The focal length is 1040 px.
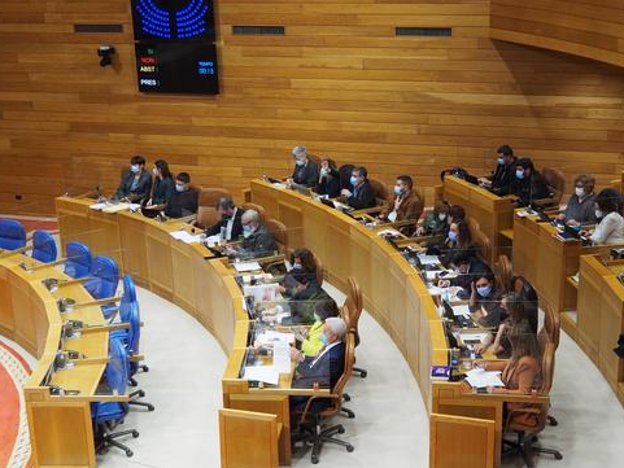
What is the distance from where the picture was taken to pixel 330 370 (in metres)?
7.92

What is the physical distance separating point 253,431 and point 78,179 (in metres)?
8.68

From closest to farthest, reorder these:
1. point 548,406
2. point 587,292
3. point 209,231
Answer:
point 548,406 < point 587,292 < point 209,231

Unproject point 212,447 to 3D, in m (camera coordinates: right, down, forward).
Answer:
(-0.81, 1.74, 8.45)

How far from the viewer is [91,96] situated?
15420mm

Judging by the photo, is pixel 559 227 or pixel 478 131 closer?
pixel 559 227

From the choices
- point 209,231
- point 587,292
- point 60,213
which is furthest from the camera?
point 60,213

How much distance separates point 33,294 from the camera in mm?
10249

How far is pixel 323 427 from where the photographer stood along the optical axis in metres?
8.44

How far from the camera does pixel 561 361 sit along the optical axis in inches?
375

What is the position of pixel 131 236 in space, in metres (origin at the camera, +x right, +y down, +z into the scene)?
(-2.15, 0.03, 12.49)

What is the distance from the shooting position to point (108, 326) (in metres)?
9.16

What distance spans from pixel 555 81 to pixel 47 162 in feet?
25.2

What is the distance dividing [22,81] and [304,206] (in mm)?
5644

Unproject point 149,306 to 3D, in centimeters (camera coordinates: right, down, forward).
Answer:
(-183, 82, 1183)

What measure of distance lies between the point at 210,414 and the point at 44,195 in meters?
8.13

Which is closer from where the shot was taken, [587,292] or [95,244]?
[587,292]

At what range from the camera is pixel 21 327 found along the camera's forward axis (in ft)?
35.8

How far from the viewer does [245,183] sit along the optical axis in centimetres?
1513

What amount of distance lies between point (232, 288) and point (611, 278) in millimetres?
3394

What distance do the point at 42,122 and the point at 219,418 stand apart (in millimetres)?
9223

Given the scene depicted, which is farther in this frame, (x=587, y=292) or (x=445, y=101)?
(x=445, y=101)

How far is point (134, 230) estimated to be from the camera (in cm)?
1239
